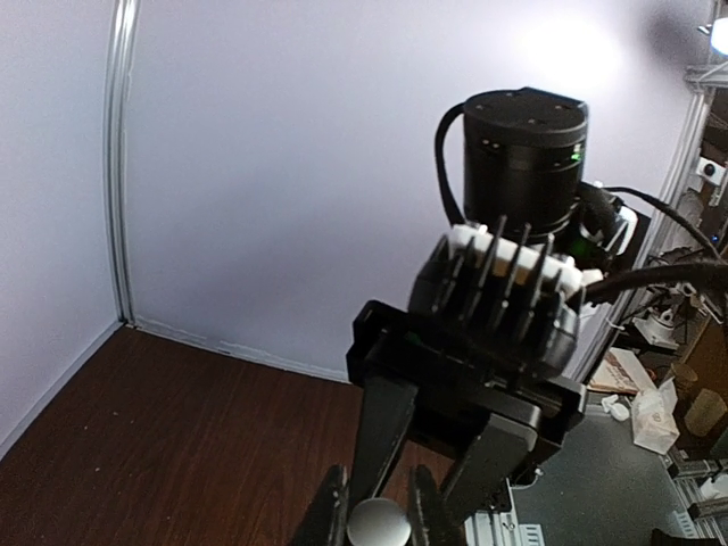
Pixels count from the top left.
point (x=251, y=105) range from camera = 0.55 m
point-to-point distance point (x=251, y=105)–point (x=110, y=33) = 0.32 m
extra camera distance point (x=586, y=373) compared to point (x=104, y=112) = 0.20 m
